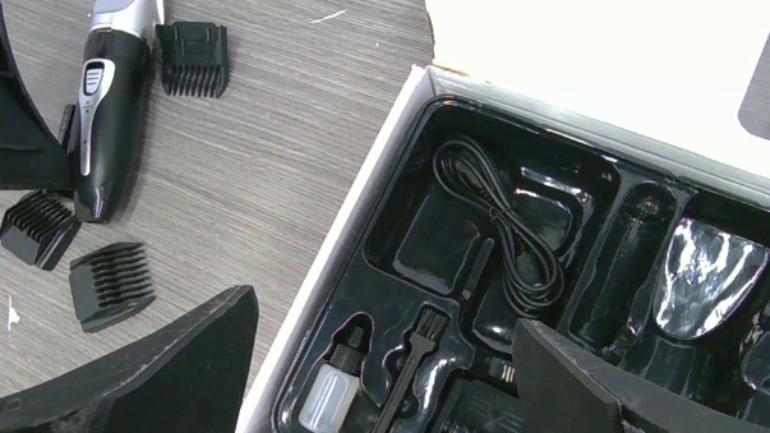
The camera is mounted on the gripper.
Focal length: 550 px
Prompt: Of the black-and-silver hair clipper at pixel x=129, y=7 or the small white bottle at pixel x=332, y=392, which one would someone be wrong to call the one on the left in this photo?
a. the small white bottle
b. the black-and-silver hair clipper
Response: a

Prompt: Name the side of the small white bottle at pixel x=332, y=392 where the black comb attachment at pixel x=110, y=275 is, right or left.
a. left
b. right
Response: a

